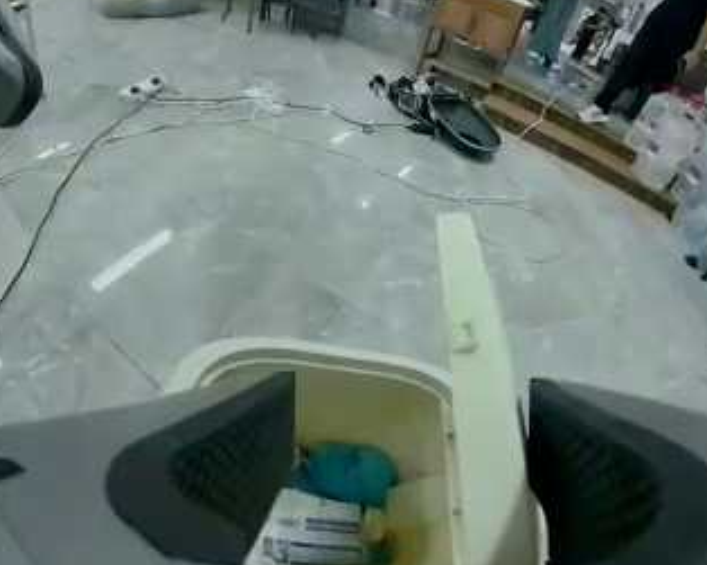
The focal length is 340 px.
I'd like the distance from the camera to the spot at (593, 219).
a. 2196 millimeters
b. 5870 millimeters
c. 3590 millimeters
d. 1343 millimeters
d

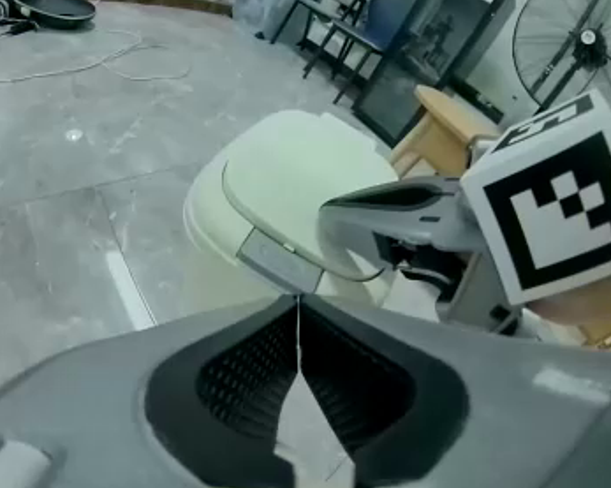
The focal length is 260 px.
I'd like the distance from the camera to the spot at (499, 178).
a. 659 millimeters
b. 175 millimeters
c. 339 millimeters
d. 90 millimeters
d

